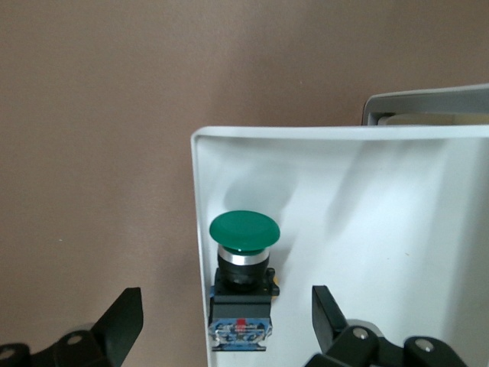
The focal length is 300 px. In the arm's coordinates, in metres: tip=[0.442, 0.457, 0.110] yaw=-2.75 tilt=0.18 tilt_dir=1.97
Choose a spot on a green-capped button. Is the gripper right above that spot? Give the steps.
Green-capped button: pixel (242, 278)
Where the gripper would land: (226, 292)
Offset right in the image ≈ 0.009 m
Offset up in the image ≈ 0.011 m
Image right, in the arm's axes = (cos(yaw), sin(yaw)) = (cos(-2.75), sin(-2.75)) = (-0.924, -0.382)
Image up, in the arm's axes = (-sin(yaw), cos(yaw)) = (0.382, -0.924)
Move = offset right · image right + offset up · image up = 0.009 · (-0.924, -0.382) + 0.011 · (0.382, -0.924) = (-0.004, -0.014) m
New position = tip + move = (0.442, 0.457) + (-0.004, -0.014) = (0.438, 0.443) m
Distance to move = √((-0.004)² + (-0.014)²) = 0.015 m
Lined up (within 0.02 m)? 0.015 < 0.02, so yes
